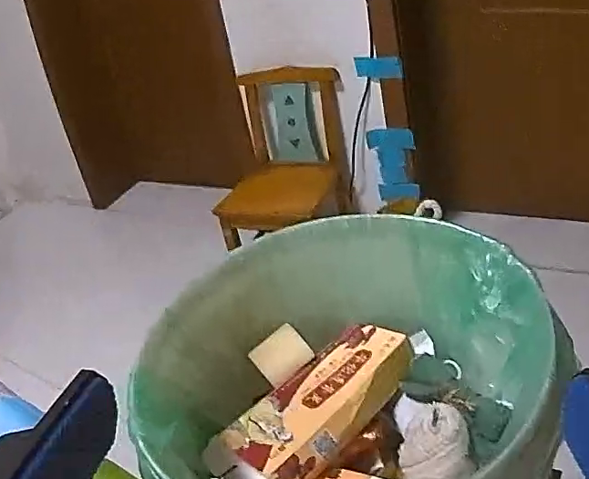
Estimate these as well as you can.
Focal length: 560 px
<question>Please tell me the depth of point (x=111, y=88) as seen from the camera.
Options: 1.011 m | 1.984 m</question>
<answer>1.984 m</answer>
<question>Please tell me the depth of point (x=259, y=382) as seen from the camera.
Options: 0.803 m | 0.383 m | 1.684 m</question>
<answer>0.383 m</answer>
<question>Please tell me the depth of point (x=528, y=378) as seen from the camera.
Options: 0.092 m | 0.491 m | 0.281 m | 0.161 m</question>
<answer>0.281 m</answer>
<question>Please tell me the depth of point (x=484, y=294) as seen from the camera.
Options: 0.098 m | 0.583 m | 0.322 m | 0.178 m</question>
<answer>0.322 m</answer>
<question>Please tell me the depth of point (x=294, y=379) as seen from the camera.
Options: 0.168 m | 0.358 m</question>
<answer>0.358 m</answer>
